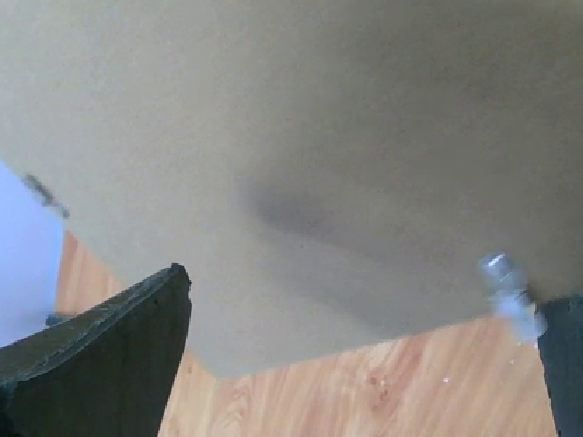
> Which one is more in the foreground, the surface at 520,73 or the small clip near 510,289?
The closer one is the surface at 520,73.
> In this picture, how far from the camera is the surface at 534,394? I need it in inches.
About 12.1 in.
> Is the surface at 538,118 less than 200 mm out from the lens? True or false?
true
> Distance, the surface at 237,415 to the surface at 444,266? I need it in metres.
0.405 m
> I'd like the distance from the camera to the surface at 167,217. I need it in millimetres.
215 mm, roughly.
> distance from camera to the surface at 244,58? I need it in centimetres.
It's about 14.4 cm away.
